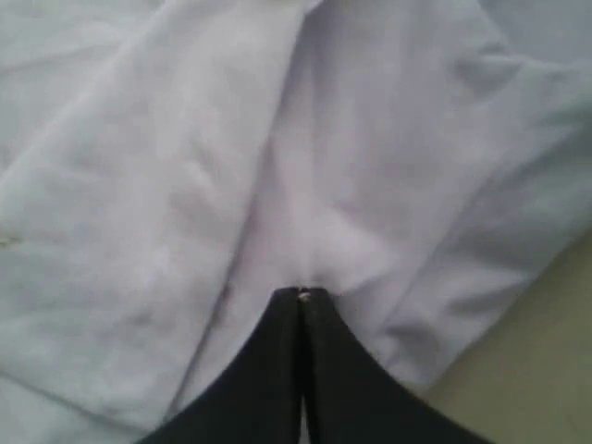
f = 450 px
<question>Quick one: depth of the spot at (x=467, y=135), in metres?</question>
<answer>0.13</answer>
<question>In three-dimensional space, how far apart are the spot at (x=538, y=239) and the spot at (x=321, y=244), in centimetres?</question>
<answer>6</answer>
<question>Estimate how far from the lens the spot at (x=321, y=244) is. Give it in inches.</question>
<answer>5</answer>
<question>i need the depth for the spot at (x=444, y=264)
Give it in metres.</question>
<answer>0.13</answer>
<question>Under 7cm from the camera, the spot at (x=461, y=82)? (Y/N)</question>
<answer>N.</answer>
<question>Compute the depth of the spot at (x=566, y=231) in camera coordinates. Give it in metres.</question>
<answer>0.13</answer>
